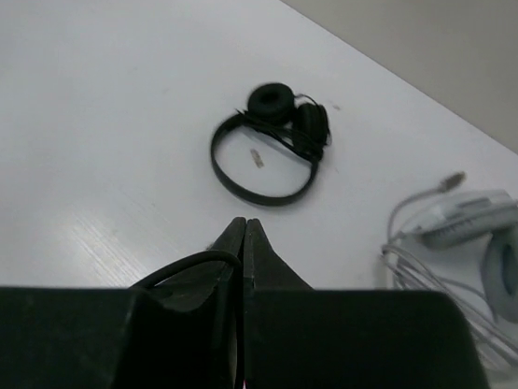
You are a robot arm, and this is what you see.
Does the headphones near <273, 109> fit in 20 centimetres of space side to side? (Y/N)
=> Y.
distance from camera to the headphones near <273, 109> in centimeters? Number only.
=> 49.0
